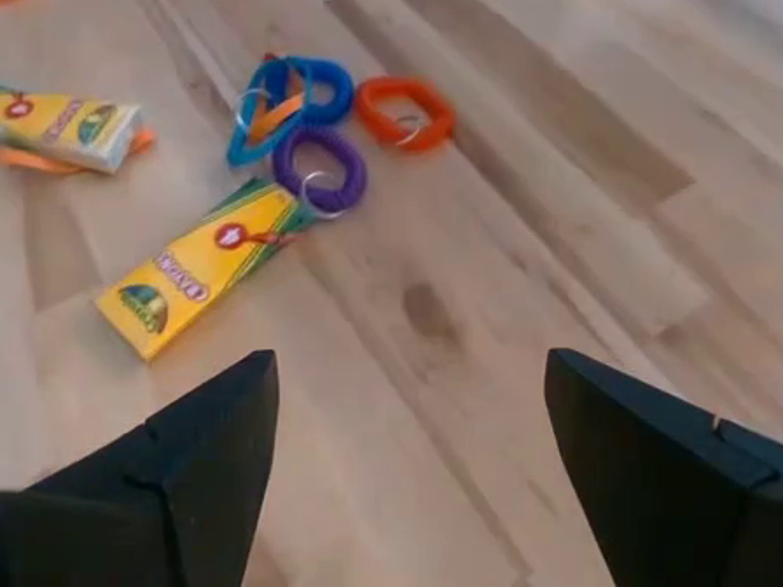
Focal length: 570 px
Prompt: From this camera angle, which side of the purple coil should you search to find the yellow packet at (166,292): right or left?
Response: Left

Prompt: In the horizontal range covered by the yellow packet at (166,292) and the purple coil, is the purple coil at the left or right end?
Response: Right

